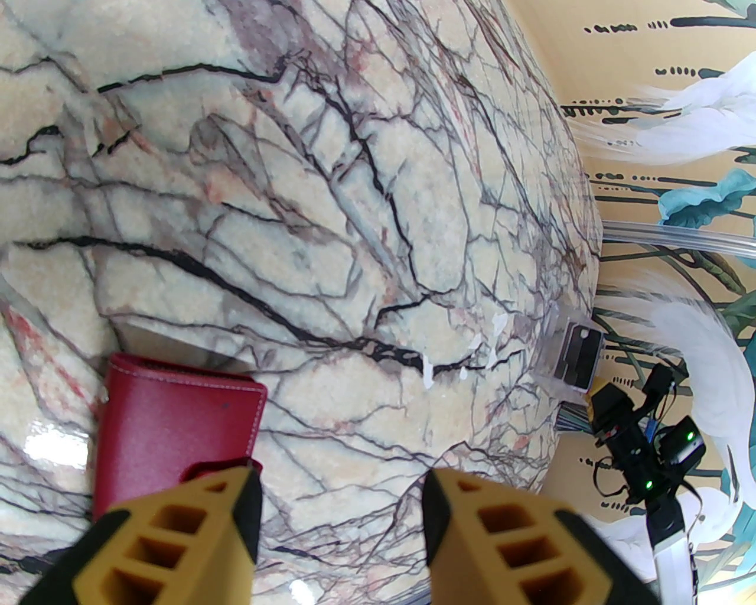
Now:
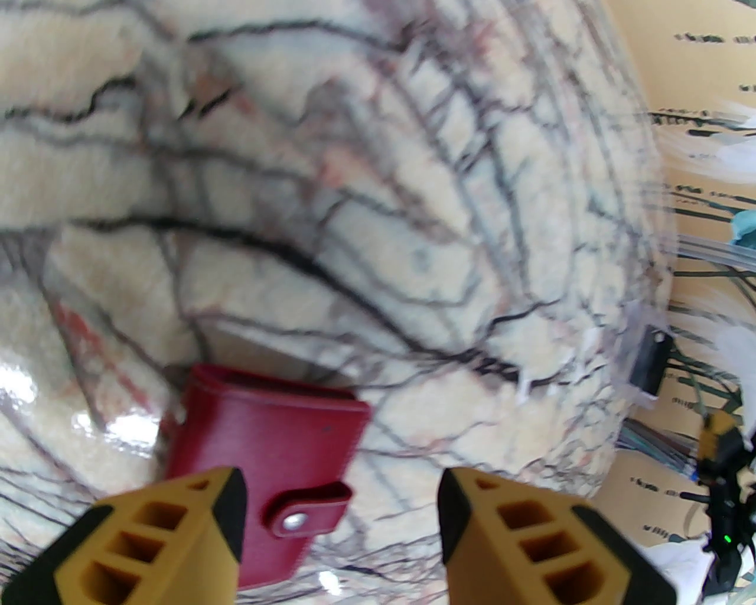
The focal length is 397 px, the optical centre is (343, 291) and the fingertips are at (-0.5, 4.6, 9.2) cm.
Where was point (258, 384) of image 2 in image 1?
[165, 369]
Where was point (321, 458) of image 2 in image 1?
[225, 433]
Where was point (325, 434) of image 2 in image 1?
[225, 410]
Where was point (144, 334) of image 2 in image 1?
[73, 331]
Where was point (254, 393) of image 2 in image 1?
[159, 373]
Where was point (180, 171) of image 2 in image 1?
[94, 199]
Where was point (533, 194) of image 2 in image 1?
[415, 192]
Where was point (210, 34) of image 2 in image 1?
[114, 85]
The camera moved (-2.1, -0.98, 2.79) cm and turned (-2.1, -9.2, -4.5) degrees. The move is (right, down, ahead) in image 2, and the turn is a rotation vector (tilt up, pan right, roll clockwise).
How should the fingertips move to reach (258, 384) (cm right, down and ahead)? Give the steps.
Match in image 1: (165, 369)
Lens distortion: small
Without the rotation = (165, 369) rotated by (2.1, 9.2, 4.5) degrees = (233, 339)
Parallax in y = 339 - 384 = -45 px
Pixels from centre = 339 - 291 = 48 px
Depth = (focal length * move down - pixels from centre * move ahead) / parallax = (397 * (-0.98) - 48 * 2.79) / (-45) = (-389.06 - 133.92) / (-45) = -522.98 / (-45) = 11.6 cm
Right of the camera = (x - centre x) * depth / focal length = (258 - 343) * 11.6 / 397 = -2.5 cm
Down from the camera = (y - centre y) * depth / focal length = (384 - 291) * 11.6 / 397 = 2.7 cm
From the fingertips = (right, down, depth) - fingertips = (-2.5, 2.7, 11.6) - (-0.5, 4.6, 9.2) = (-2.0, -1.9, 2.4) cm
If I closed now, would that point be between the fingertips? no
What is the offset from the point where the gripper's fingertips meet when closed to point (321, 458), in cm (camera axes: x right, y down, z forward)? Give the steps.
Match in image 1: (225, 433)
Lens distortion: small
Without the rotation = (225, 433) rotated by (2.1, 9.2, 4.5) degrees = (283, 405)
Parallax in y = 405 - 458 = -53 px
Pixels from centre = 405 - 291 = 114 px
Depth = (focal length * move down - pixels from centre * move ahead) / parallax = (397 * (-0.98) - 114 * 2.79) / (-53) = (-389.06 - 318.06) / (-53) = -707.12 / (-53) = 13.3 cm
Right of the camera: about -0.8 cm
Down from the camera: about 6.0 cm
From the fingertips = (right, down, depth) - fingertips = (-0.8, 6.0, 13.3) - (-0.5, 4.6, 9.2) = (-0.3, 1.4, 4.1) cm
If I closed now, would that point be between the fingertips? no
